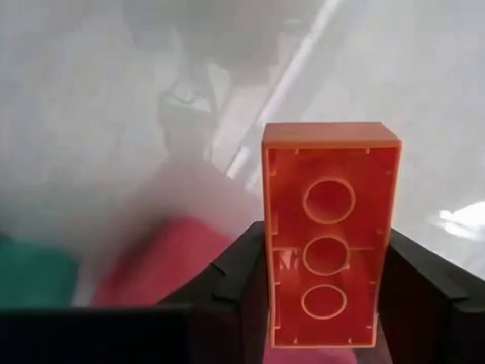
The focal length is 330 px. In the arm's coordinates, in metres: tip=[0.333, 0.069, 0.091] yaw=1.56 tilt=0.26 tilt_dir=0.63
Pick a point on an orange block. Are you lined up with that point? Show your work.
Orange block: pixel (329, 257)
Going straight down, the gripper lands at: (315, 237)
Offset right in the picture: about -0.002 m
Offset up in the picture: about 0.014 m, after correcting for the viewing angle (in raw pixels, the point is below the landing spot)
Picture right, in the arm's axes = (cos(yaw), sin(yaw)) = (cos(1.56), sin(1.56)) = (0.011, 1.000)
Picture up, in the arm's axes = (-sin(yaw), cos(yaw)) = (-1.000, 0.011)
Move = offset right * picture right + offset up * picture up = -0.002 * (0.011, 1.000) + 0.014 * (-1.000, 0.011) = (-0.014, -0.002) m
Target = tip + move = (0.333, 0.069) + (-0.014, -0.002) = (0.319, 0.067) m
Distance to move = sqrt((-0.014)^2 + (-0.002)^2) = 0.014 m
Lined up (within 0.02 m)? 0.014 < 0.02, so yes
